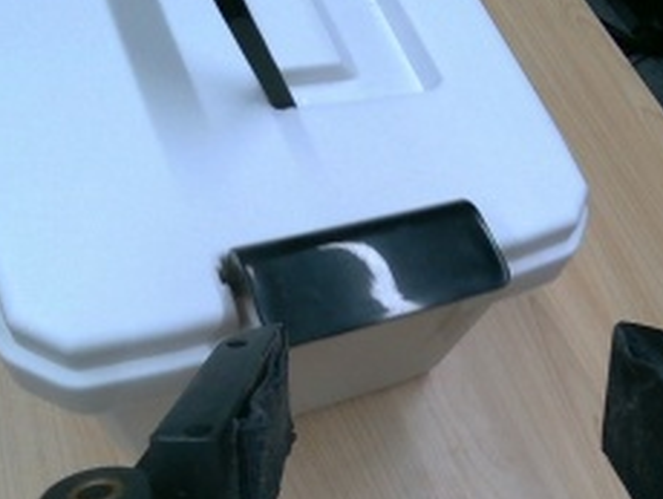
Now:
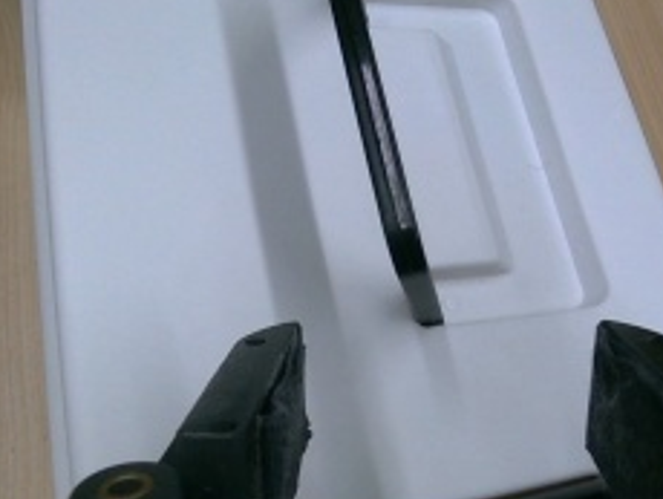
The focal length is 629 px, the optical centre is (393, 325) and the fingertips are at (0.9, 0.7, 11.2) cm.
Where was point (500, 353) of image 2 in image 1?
[348, 125]
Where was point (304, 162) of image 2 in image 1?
[160, 0]
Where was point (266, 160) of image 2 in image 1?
[127, 0]
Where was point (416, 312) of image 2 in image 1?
[269, 94]
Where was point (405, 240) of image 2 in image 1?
out of view
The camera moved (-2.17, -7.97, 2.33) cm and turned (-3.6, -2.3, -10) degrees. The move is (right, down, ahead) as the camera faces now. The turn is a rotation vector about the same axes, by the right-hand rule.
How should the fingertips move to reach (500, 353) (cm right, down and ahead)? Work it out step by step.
In image 1: (348, 125)
Lens distortion: small
Without the rotation = (348, 125) rotated by (3.6, 2.3, 10) degrees = (412, 78)
Parallax in y = 78 - 353 = -275 px
Pixels from centre = 78 - 325 = -247 px
Depth = (focal length × move down - pixels from centre × move ahead) / parallax = (629 × (-7.97) - (-247) × 2.33) / (-275) = (-5013.13 - (-575.51)) / (-275) = -4437.62 / (-275) = 16.1 cm
Right of the camera = (x - centre x) × depth / focal length = (500 - 393) × 16.1 / 629 = 2.7 cm
Down from the camera = (y - centre y) × depth / focal length = (353 - 325) × 16.1 / 629 = 0.7 cm
Offset = (right, down, depth) - fingertips = (2.7, 0.7, 16.1) - (0.9, 0.7, 11.2) = (1.8, 0.0, 4.9) cm
If I closed now, would that point be between the fingertips? no
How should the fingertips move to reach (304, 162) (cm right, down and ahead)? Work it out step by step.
In image 1: (160, 0)
Lens distortion: small
Without the rotation = (160, 0) rotated by (3.6, 2.3, 10) degrees = (245, -82)
Parallax in y = -82 - 162 = -244 px
Pixels from centre = -82 - 325 = -407 px
Depth = (focal length × move down - pixels from centre × move ahead) / parallax = (629 × (-7.97) - (-407) × 2.33) / (-244) = (-5013.13 - (-948.31)) / (-244) = -4064.82 / (-244) = 16.7 cm
Right of the camera = (x - centre x) × depth / focal length = (304 - 393) × 16.7 / 629 = -2.4 cm
Down from the camera = (y - centre y) × depth / focal length = (162 - 325) × 16.7 / 629 = -4.3 cm
Offset = (right, down, depth) - fingertips = (-2.4, -4.3, 16.7) - (0.9, 0.7, 11.2) = (-3.3, -5.0, 5.5) cm
If I closed now, would that point be between the fingertips? no
